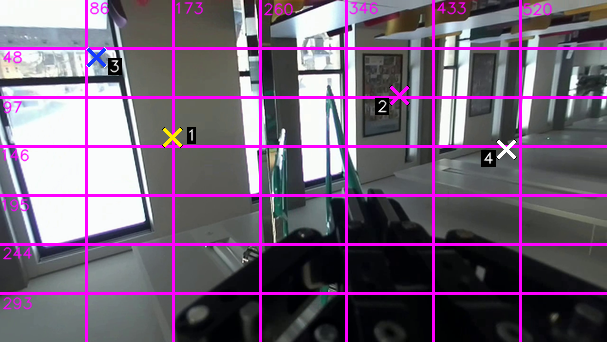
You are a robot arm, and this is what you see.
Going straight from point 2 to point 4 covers 3.19 m.
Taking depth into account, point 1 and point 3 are 1.03 m apart.
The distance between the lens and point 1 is 3.43 m.
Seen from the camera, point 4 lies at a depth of 6.77 m.
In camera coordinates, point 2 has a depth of 5.27 m.
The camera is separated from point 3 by 3.17 m.
